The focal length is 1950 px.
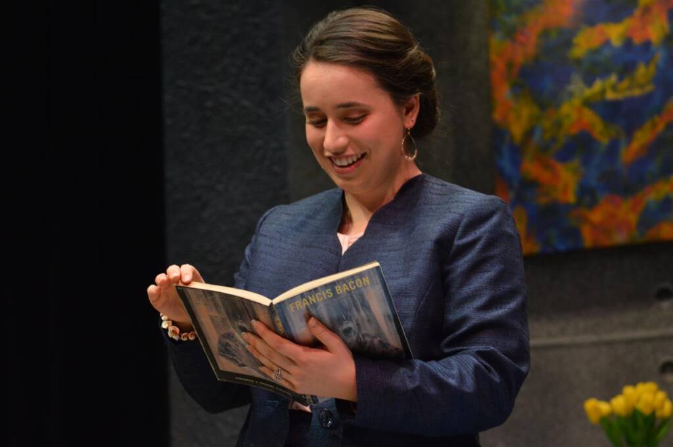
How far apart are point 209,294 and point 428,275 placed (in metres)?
0.39

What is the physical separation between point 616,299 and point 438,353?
2994 mm

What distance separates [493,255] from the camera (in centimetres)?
301

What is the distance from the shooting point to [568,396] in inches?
235

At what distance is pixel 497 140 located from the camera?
614 cm

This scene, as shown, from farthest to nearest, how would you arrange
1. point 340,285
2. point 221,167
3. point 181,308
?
point 221,167 > point 181,308 > point 340,285

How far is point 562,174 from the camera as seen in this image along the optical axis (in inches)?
235

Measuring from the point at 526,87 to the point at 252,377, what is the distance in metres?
3.26

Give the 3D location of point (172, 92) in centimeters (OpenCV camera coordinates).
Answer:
(-47, -38, 562)

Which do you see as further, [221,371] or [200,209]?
[200,209]

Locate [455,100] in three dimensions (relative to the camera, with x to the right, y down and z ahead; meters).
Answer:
(0.37, -0.38, 6.05)

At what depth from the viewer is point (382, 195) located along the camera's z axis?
11.0ft

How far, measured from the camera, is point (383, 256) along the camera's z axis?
317 cm

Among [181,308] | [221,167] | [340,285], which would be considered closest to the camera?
[340,285]

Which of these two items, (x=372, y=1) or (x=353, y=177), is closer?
(x=353, y=177)

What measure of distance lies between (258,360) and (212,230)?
8.67ft

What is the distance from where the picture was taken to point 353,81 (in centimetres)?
313

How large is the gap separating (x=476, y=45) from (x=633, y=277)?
89 cm

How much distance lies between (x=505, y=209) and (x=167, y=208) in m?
2.55

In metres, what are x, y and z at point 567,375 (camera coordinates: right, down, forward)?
(0.71, 0.47, 6.01)

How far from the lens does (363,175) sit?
3230mm

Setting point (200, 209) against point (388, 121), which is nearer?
point (388, 121)

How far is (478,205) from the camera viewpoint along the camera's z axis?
312cm
